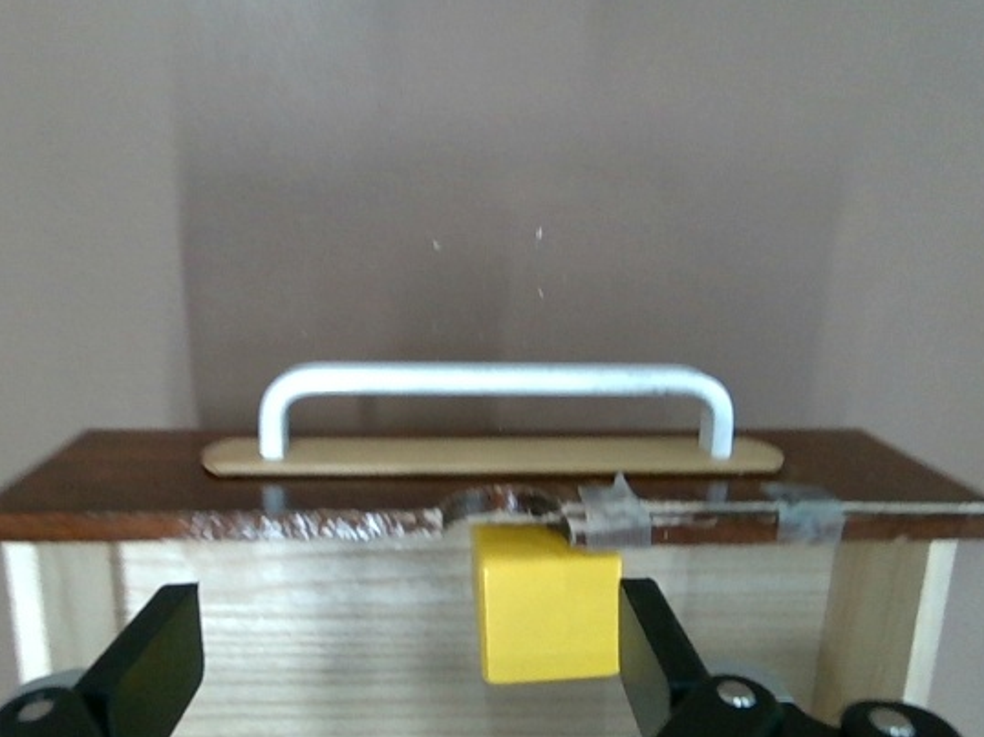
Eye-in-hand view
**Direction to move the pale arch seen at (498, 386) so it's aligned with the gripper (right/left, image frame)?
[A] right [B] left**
[B]

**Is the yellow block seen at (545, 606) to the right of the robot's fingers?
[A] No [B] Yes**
[B]

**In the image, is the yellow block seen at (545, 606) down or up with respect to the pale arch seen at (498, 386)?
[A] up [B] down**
[B]

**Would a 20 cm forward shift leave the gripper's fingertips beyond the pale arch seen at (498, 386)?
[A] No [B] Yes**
[B]

